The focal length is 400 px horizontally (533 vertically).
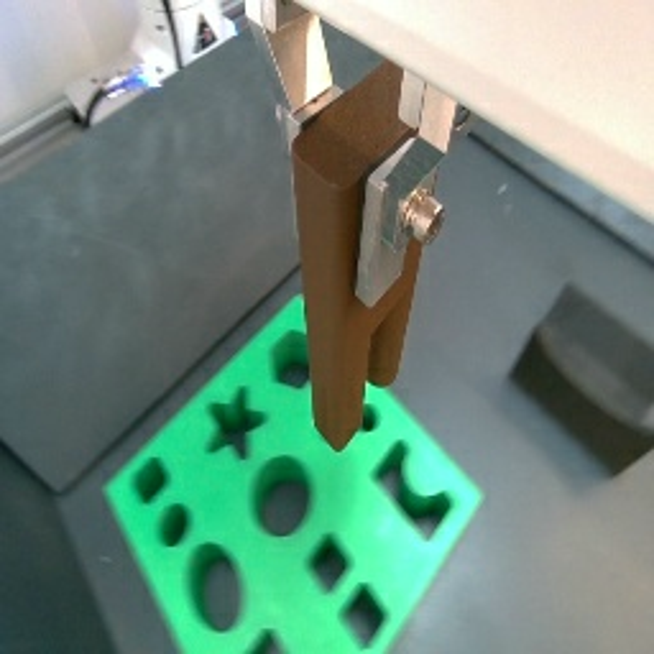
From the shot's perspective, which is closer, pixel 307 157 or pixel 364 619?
pixel 307 157

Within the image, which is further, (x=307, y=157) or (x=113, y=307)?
(x=113, y=307)

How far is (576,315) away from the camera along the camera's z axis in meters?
0.436

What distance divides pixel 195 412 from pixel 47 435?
0.490 feet

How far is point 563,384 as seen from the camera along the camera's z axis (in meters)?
0.385

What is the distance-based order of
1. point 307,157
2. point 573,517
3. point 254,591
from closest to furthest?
point 307,157 < point 254,591 < point 573,517

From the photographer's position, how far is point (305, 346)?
428mm

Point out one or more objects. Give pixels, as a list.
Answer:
- green board (289, 524)

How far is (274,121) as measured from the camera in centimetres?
47.9

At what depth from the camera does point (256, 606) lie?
30.8cm

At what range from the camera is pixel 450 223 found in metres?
0.542

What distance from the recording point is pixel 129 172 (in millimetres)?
406

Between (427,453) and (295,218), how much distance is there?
26.9 cm

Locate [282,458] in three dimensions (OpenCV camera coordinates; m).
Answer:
(-0.034, 0.088, 0.363)

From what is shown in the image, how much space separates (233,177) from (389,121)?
36.3 cm

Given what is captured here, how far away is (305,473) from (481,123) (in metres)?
0.498

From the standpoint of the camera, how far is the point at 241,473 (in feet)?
1.158

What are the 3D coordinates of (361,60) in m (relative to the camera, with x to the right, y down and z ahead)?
(0.057, -0.271, 0.533)
